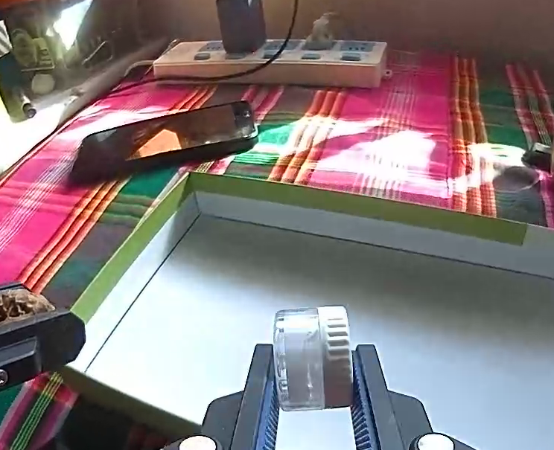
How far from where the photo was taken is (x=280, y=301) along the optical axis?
0.785 feet

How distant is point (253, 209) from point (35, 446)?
18.6 centimetres

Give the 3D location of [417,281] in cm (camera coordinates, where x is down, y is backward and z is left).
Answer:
(3.0, -23.7, -7.5)

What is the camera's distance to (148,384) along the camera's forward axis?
208mm

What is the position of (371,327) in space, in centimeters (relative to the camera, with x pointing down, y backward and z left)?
(5.1, -21.9, -4.7)

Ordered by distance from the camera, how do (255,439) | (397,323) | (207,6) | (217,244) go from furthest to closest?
(207,6)
(217,244)
(397,323)
(255,439)

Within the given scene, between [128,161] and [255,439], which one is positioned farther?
[128,161]

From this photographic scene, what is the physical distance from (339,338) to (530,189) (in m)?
0.254

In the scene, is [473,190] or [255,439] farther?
[473,190]

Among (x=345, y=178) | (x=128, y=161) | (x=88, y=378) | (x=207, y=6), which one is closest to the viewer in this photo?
(x=88, y=378)

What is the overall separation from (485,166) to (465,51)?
26.6cm

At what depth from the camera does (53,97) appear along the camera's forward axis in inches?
20.87

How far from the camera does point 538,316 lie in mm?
207

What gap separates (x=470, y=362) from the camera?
19.6 cm

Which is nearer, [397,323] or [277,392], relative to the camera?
[277,392]

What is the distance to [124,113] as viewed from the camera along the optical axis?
454 millimetres

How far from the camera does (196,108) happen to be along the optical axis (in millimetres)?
407

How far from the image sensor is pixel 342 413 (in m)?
0.187

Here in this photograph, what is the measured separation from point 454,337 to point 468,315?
0.016 meters

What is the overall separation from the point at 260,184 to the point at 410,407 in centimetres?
19.3

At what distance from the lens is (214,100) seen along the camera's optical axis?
0.450 metres

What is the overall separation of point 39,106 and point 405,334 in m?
0.518

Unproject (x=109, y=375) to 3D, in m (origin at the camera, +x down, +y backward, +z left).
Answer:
(0.075, -0.213, 0.086)
